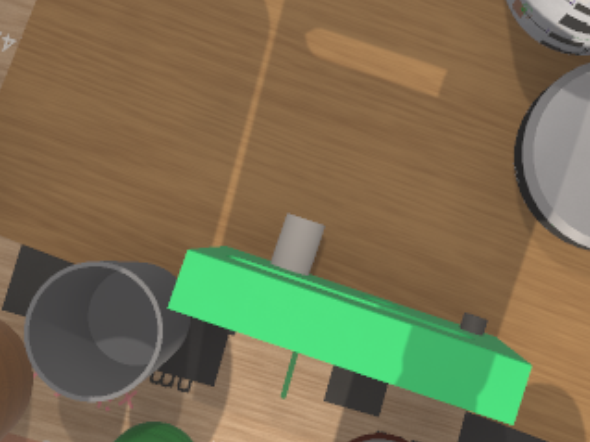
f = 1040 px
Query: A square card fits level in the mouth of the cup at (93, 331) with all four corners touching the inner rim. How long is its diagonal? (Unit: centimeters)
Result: about 4.9 cm
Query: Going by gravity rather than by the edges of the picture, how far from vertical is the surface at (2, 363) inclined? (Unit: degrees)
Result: about 4°
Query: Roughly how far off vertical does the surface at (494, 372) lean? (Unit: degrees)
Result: about 90°
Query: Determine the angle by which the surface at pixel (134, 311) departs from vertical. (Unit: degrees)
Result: about 90°
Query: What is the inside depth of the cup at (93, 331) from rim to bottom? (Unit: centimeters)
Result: about 7.7 cm
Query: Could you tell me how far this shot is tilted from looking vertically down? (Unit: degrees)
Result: about 4°
